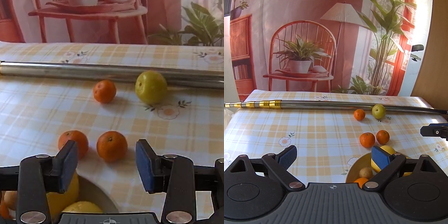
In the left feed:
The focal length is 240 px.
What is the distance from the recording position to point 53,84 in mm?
441

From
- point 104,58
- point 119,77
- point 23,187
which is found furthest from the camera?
point 104,58

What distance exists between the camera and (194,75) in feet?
1.185

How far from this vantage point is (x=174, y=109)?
35.2 cm

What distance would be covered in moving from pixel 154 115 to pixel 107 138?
89mm

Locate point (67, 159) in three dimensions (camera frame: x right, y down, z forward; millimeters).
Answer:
(-20, 22, 111)

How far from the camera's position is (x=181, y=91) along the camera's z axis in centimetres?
37.5

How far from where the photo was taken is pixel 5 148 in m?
0.343

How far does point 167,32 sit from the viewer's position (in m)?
0.772

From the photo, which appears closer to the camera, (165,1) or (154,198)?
(154,198)

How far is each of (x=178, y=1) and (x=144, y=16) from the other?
0.411 ft

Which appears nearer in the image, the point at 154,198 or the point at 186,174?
the point at 186,174

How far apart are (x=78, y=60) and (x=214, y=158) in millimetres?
330

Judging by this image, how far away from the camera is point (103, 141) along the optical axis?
29.3 cm

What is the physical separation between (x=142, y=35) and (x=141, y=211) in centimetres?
66.9

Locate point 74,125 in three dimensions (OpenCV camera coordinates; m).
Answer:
(-0.054, 0.021, 0.358)

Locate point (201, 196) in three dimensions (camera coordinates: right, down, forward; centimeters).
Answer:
(9.6, 9.3, 24.8)

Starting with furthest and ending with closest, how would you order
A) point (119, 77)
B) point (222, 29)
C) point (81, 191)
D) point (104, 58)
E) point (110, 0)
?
point (110, 0) → point (222, 29) → point (104, 58) → point (119, 77) → point (81, 191)

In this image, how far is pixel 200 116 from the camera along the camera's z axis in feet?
1.089

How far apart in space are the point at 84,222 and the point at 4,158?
0.310 metres

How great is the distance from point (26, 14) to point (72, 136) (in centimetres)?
78.1

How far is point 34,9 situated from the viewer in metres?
0.870

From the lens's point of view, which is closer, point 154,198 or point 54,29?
point 154,198
